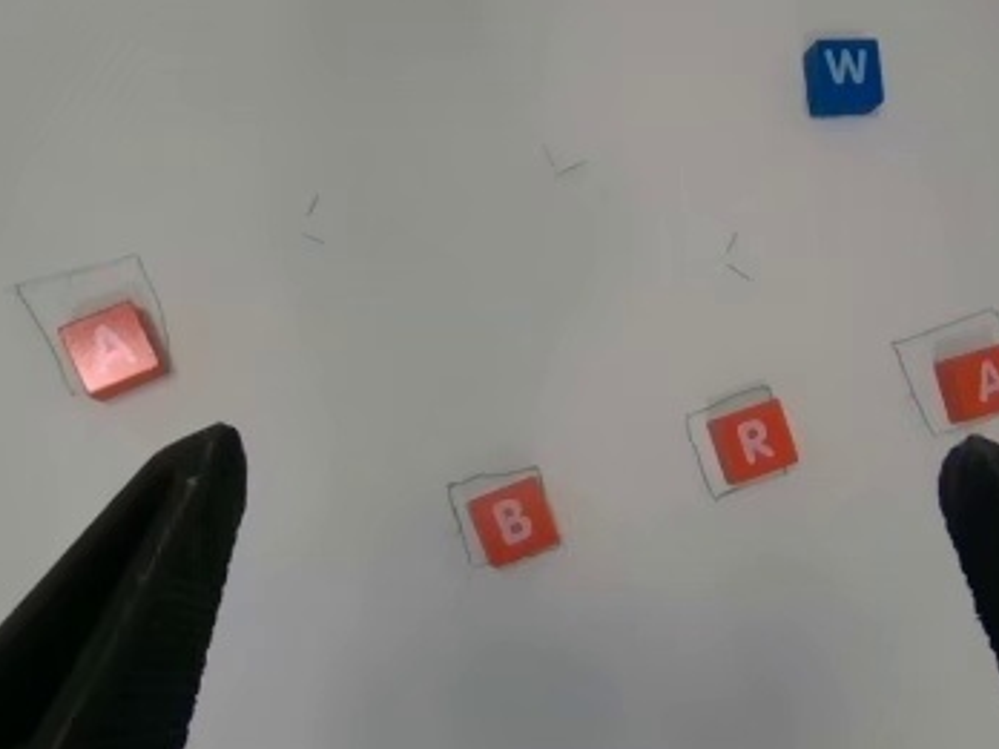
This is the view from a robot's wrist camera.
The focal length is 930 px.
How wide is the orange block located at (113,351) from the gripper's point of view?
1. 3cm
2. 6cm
1

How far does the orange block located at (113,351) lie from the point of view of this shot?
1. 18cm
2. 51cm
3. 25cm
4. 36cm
4

